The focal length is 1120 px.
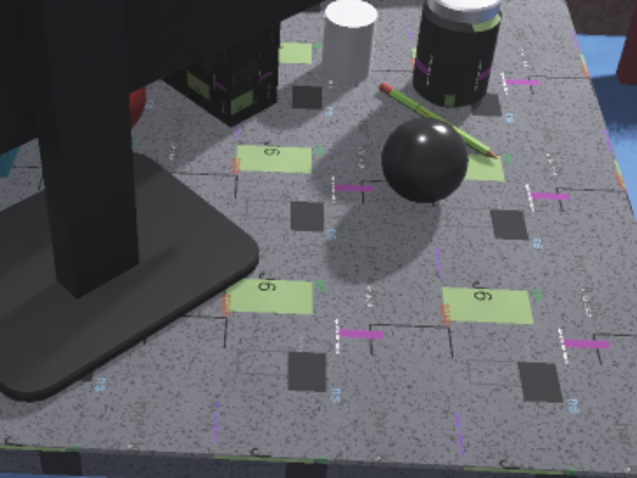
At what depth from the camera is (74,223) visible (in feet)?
2.406

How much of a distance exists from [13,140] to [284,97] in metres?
0.340

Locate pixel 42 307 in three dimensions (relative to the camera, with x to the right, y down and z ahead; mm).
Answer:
(-192, 47, 771)

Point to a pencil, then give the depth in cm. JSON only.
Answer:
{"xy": [427, 112], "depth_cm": 96.7}

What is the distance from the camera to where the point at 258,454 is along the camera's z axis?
70.7 cm

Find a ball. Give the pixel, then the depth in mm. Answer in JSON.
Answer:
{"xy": [424, 160], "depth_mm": 845}

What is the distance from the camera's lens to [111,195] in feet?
2.444

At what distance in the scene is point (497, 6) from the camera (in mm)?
928

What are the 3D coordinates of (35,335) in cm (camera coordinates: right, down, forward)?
(-19.2, 6.5, 75.2)

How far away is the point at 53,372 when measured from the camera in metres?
0.730

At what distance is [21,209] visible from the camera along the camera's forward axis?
0.842 m

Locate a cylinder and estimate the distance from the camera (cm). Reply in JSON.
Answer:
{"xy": [349, 41], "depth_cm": 97.3}

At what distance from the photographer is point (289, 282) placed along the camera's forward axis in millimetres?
818

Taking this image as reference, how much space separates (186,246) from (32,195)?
0.436 feet

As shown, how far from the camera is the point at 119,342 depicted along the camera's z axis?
2.469 feet
